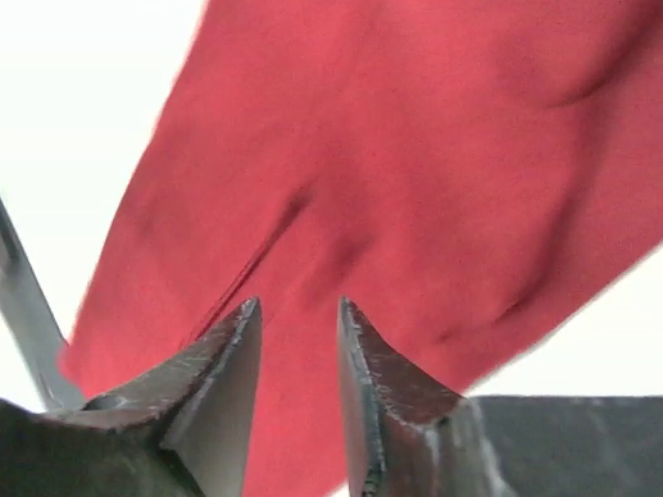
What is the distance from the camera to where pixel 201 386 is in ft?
0.27

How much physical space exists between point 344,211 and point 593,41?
0.11 metres

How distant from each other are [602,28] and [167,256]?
0.28m

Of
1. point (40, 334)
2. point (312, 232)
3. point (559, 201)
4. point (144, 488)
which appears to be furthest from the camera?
point (40, 334)

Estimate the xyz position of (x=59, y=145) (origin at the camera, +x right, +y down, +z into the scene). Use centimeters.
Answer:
(-23.6, -9.0, 42.8)

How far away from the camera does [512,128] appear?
0.17 meters

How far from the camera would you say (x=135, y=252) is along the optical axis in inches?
14.57

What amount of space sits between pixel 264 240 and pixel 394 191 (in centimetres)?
8.9

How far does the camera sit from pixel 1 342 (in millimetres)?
638

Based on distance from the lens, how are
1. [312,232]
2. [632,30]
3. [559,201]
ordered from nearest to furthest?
[632,30], [559,201], [312,232]

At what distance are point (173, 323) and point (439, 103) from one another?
0.25m

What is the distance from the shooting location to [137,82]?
1.086ft

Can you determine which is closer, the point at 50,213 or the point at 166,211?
the point at 166,211

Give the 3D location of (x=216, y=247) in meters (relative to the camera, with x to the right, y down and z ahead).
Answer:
(-0.069, 0.000, 0.298)

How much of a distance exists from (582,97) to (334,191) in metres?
0.10

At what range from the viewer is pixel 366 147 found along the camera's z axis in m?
0.21

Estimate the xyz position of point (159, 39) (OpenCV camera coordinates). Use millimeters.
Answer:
(-106, -130, 307)

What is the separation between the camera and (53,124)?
429 mm

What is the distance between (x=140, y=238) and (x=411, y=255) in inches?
9.10

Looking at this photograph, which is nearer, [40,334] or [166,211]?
[166,211]

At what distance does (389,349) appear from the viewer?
0.10 meters

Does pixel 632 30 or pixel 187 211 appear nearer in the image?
pixel 632 30

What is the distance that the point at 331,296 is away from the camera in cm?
24.1
